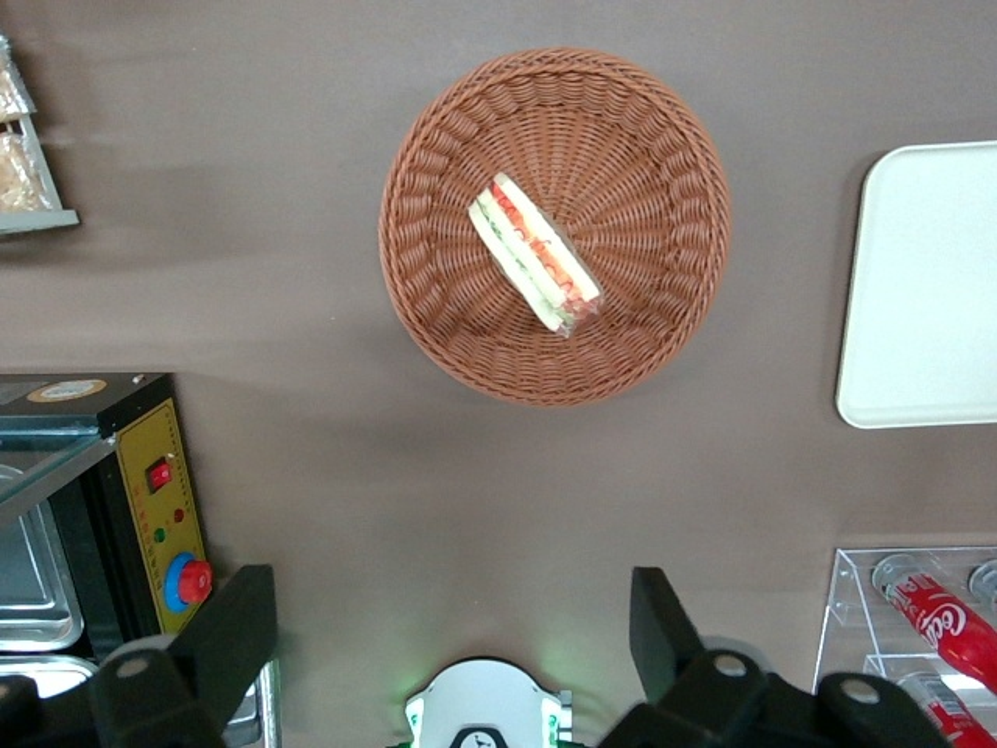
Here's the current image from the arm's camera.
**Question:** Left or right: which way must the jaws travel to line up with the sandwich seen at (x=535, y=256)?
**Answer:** right

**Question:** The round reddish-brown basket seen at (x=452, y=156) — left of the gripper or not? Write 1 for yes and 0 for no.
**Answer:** 1

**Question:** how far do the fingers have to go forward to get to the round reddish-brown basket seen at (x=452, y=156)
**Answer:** roughly 40 centimeters

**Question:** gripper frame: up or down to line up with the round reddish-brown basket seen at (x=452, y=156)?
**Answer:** up

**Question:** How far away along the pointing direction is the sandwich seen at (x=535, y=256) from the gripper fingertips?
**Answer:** roughly 33 centimeters

